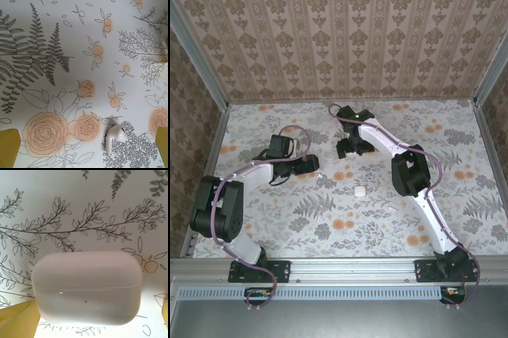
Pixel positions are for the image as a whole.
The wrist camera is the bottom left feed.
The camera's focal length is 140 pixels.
how long is the case at pixel (86, 287)
Roughly is fine. roughly 61 millimetres
For this image, determine the depth of the case at pixel (86, 287). Roughly is fine. roughly 72 millimetres
The case at pixel (86, 287) width? Roughly is fine. roughly 41 millimetres
